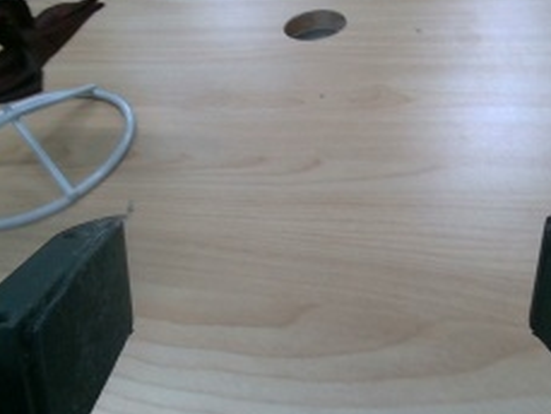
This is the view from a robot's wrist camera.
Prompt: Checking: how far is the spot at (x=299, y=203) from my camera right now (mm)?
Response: roughly 279 millimeters

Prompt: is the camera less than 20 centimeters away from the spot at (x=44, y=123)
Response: no

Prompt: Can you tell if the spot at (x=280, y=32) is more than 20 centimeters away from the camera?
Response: yes

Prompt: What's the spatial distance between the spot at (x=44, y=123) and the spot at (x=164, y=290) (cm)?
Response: roughly 19.2 centimeters

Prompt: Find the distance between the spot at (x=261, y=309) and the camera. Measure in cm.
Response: roughly 23.6 centimeters

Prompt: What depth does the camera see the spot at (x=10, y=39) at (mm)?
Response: roughly 230 millimeters

